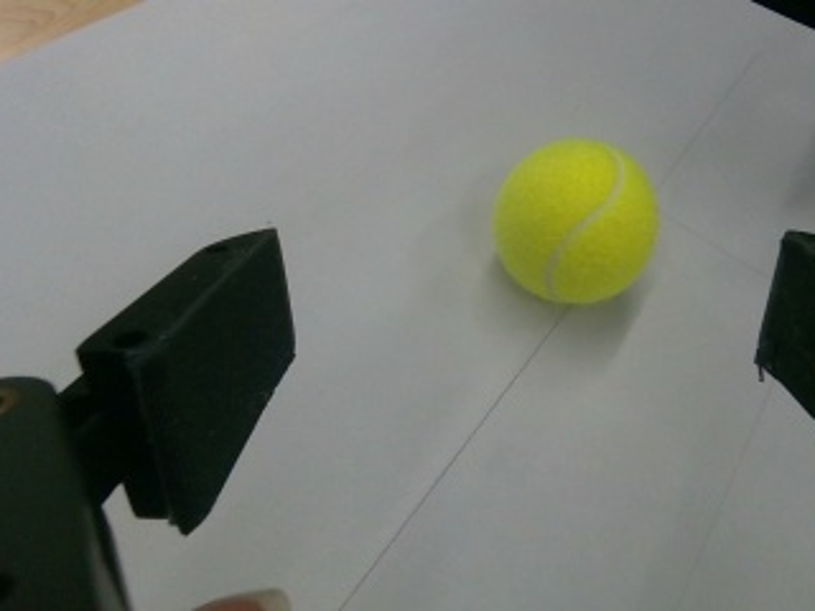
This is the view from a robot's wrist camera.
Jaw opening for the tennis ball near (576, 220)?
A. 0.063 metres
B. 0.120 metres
A.
